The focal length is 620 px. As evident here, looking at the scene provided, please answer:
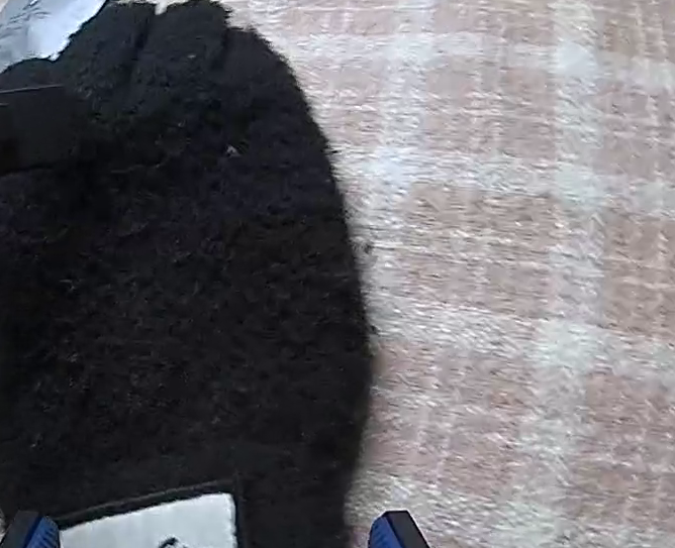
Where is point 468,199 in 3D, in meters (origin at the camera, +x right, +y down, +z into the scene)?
(0.031, -0.018, 0.146)

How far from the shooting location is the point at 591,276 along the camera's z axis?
5.18 inches

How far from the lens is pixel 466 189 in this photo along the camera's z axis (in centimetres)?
14.7

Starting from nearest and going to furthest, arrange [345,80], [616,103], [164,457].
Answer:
[164,457] → [616,103] → [345,80]

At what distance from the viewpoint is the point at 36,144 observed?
121 mm

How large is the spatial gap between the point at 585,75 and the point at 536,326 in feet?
0.235

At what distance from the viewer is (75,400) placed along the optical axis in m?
0.129

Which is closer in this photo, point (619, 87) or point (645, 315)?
point (645, 315)

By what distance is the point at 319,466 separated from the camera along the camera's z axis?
4.58 inches

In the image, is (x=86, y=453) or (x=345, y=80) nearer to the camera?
(x=86, y=453)

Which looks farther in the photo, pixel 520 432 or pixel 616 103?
pixel 616 103

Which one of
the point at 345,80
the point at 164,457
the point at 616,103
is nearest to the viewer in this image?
the point at 164,457

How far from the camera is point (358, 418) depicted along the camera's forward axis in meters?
0.127

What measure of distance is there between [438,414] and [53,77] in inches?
5.14

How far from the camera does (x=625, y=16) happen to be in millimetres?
157

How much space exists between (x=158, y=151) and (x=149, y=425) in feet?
0.206

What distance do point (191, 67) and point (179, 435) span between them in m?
0.089

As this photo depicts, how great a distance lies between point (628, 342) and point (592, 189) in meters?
0.037

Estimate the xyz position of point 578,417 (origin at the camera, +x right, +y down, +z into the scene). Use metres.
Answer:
(0.051, 0.028, 0.120)

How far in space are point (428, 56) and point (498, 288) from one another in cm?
7.0

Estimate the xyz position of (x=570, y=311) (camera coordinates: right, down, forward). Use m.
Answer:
(0.051, 0.007, 0.130)

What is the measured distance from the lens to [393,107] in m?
0.162

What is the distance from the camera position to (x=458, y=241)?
0.142m
